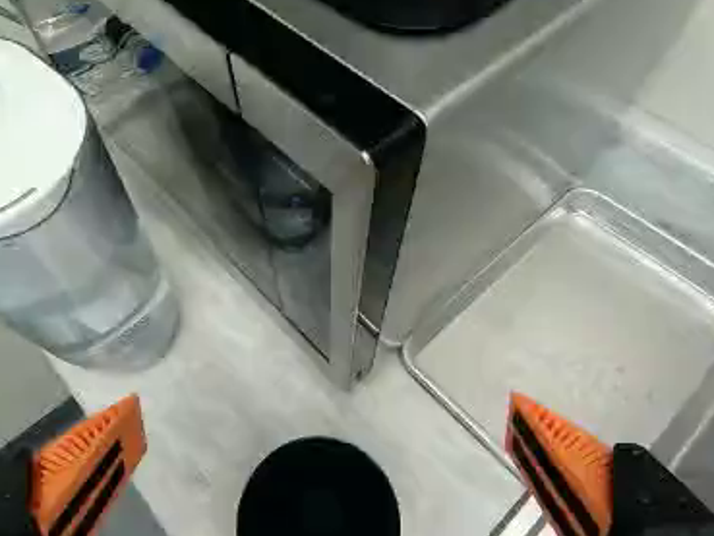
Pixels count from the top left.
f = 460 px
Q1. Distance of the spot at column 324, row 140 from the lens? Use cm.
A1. 18.1

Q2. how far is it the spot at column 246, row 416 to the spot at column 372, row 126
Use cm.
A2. 33.3

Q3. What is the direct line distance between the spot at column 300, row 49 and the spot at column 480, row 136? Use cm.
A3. 9.3

